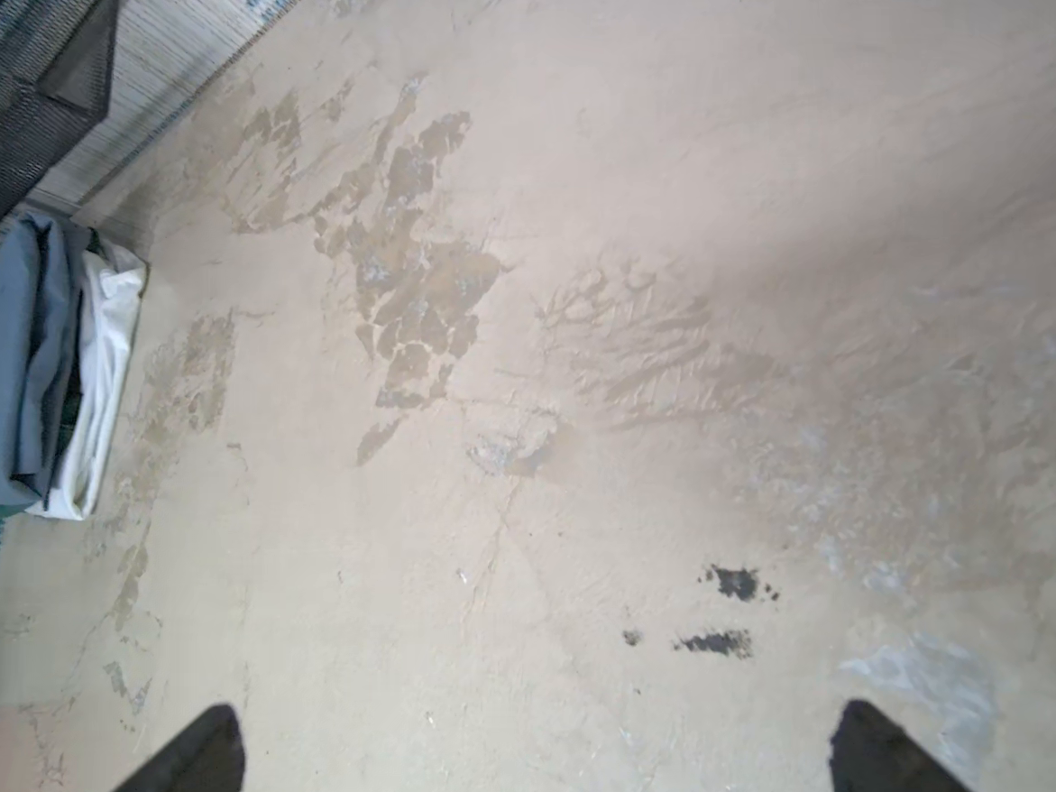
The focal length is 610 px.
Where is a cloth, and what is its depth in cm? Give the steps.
Location: (115, 276)
Edges: (62, 518), (118, 246)
Apparent span = √((118 − 62)² + (518 − 246)²) = 278 px
Real span ≈ 22.4 cm
Distance from the camera = focal length × real span / apparent span = 610 × 22.4 / 278 = 49.2 cm
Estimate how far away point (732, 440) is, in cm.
19.2
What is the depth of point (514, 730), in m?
0.217
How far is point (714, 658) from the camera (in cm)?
18.2
